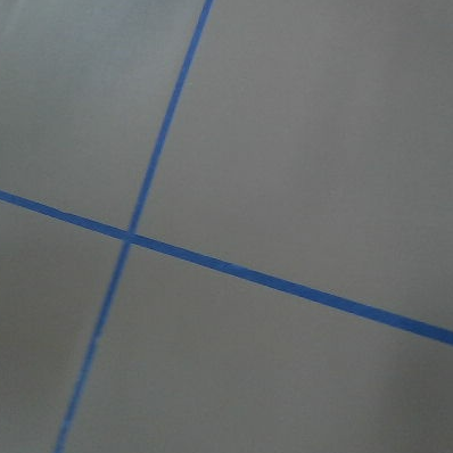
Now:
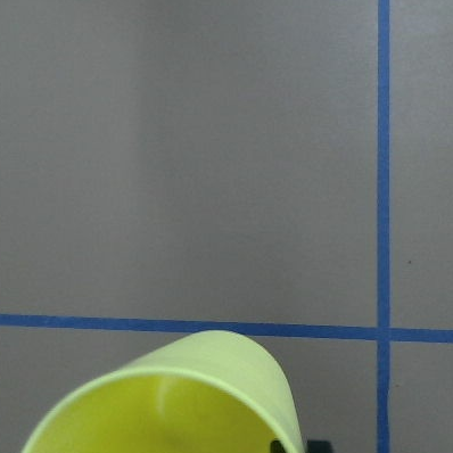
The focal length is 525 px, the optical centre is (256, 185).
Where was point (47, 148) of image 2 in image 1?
[254, 108]
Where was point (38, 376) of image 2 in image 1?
[202, 313]
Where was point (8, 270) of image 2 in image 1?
[198, 211]
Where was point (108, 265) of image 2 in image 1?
[287, 227]
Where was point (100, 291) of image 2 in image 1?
[275, 250]
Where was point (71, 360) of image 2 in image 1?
[234, 307]
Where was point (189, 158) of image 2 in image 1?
[389, 138]
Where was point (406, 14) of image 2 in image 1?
out of view
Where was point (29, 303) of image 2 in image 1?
[209, 245]
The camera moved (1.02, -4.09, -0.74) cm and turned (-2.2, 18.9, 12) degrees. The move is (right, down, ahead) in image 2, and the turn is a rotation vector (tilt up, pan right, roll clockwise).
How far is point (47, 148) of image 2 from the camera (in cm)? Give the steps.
In image 1: (254, 108)
Lens distortion: small
With the camera's turn undone = (254, 108) rotated by (2.2, -18.9, -12) degrees = (55, 103)
Shift in y = 103 - 148 = -45 px
Pixels from centre = 103 - 185 = -82 px
Depth = (focal length * move down - pixels from centre * move ahead) / shift = (525 * (-4.09) - (-82) * (-0.74)) / (-45) = (-2147.25 - 60.68) / (-45) = -2207.93 / (-45) = 49.1 cm
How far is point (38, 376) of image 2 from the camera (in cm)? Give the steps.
In image 1: (202, 313)
Lens distortion: small
With the camera's turn undone = (202, 313) rotated by (2.2, -18.9, -12) degrees = (46, 330)
Shift in y = 330 - 376 = -46 px
Pixels from centre = 330 - 185 = 145 px
Depth = (focal length * move down - pixels from centre * move ahead) / shift = (525 * (-4.09) - 145 * (-0.74)) / (-46) = (-2147.25 - (-107.3)) / (-46) = -2039.95 / (-46) = 44.3 cm
